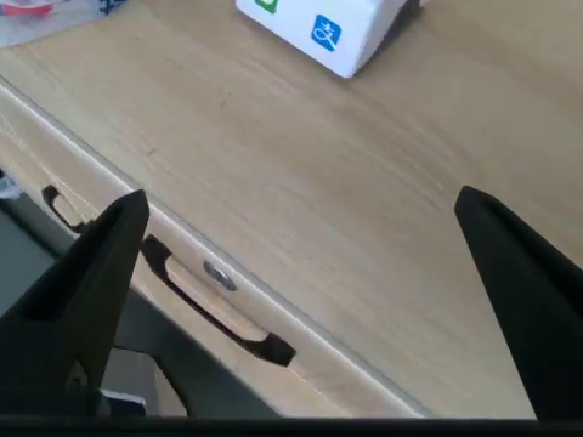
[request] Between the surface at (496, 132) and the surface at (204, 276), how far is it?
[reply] They're about 210 millimeters apart.
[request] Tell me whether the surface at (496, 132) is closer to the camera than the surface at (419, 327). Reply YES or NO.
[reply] NO
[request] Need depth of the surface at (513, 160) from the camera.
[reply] About 257 millimeters.
